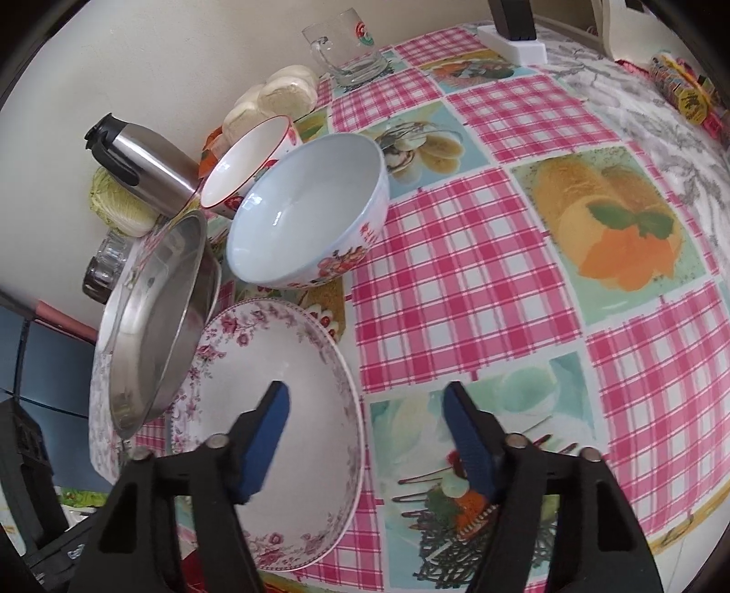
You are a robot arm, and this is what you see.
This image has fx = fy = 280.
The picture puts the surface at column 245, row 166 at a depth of 25.5 centimetres.
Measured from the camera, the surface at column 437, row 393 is 13.4 centimetres away.
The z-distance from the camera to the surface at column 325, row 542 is 10.4 centimetres.
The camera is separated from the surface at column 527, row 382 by 11.5 centimetres.
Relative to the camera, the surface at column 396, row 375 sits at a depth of 14.8 centimetres.
